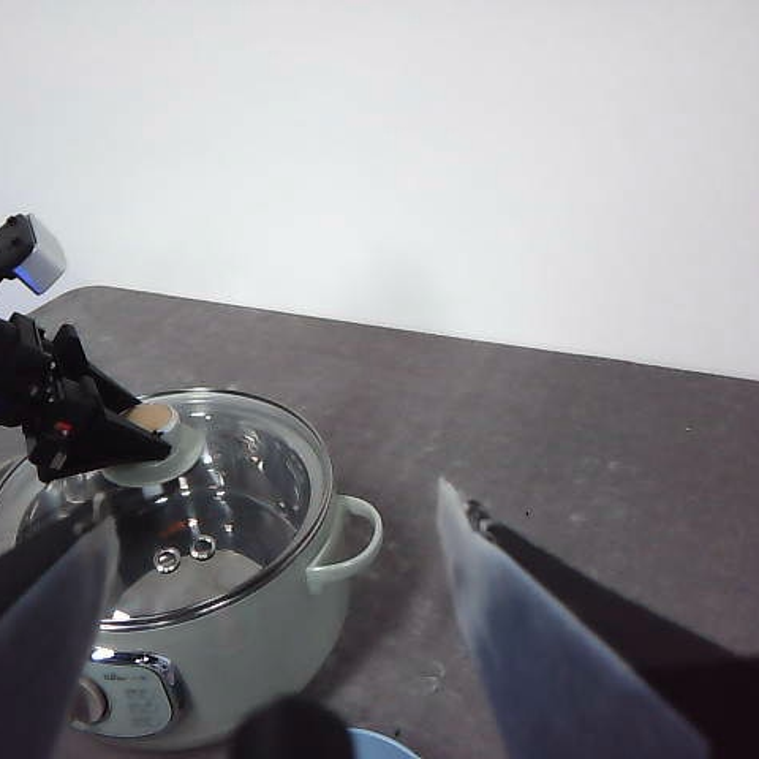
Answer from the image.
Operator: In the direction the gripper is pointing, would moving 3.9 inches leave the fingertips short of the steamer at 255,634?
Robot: yes
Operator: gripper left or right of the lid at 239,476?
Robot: right
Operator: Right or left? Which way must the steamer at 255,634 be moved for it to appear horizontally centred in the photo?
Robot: right
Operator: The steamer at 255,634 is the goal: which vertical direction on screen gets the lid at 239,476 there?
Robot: down
